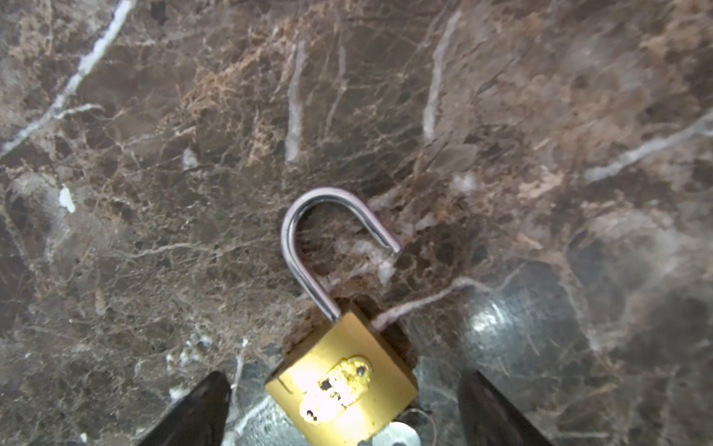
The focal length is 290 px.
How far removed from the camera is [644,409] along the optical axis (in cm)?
11.5

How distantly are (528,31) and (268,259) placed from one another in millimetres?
124

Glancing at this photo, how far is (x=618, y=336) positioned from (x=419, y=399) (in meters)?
0.08

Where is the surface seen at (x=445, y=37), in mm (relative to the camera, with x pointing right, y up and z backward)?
(31, 61, -104)

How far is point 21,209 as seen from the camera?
0.14 meters

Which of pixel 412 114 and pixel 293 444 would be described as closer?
pixel 412 114

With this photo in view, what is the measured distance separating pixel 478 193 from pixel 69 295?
0.20 metres

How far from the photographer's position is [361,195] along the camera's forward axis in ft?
0.38

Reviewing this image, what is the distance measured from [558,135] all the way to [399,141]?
5.4cm

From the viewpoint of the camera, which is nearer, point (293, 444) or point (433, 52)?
point (433, 52)

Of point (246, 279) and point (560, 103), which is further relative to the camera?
point (246, 279)

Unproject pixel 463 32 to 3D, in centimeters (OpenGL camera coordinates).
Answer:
(3.7, 6.2, -10.4)

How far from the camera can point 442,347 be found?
12.0cm

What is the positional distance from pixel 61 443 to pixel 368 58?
0.24 m

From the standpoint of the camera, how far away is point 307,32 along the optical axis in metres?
0.11

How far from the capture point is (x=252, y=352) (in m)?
0.13

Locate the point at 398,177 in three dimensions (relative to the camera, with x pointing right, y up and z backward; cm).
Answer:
(1.6, 1.6, -11.3)

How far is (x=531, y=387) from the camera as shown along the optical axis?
118 millimetres

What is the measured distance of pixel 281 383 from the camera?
11.2 centimetres

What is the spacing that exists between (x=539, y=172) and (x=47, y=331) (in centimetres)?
23.8

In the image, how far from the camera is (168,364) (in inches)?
5.38
